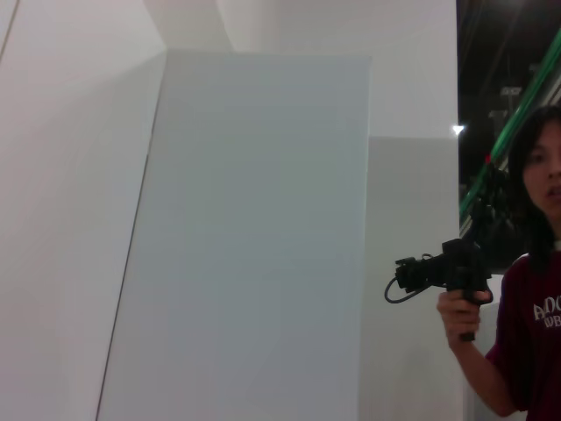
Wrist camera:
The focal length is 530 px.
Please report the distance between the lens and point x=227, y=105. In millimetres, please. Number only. 1015
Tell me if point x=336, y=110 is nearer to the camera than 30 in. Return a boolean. False
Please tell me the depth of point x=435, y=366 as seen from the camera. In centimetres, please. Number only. 190.5
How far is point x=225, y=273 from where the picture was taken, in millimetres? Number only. 898
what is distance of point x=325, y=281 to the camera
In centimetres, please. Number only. 87.6
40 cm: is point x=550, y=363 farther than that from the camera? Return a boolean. True
